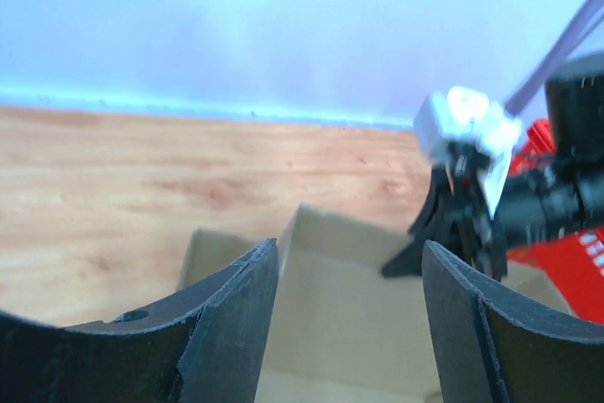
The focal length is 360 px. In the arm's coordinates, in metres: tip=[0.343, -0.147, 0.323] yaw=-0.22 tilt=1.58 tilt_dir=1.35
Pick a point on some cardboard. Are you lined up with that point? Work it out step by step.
Cardboard: pixel (350, 348)
Where the gripper would land, going straight down: (234, 398)
Gap right in the image ≈ 0.099 m
Gap up in the image ≈ 0.042 m
Image right, in the arm's axes = (cos(yaw), sin(yaw)) = (cos(-0.22), sin(-0.22)) = (0.976, -0.218)
Image up, in the arm's axes = (-sin(yaw), cos(yaw)) = (0.218, 0.976)
Move = gap right × image right + gap up × image up = 0.099 × (0.976, -0.218) + 0.042 × (0.218, 0.976) = (0.106, 0.019) m
Target = tip + move = (0.343, -0.147) + (0.106, 0.019) = (0.449, -0.128) m
Distance to move = √(0.106² + 0.019²) = 0.108 m
Lined up (within 0.02 m)? 0.108 ≥ 0.02, so no
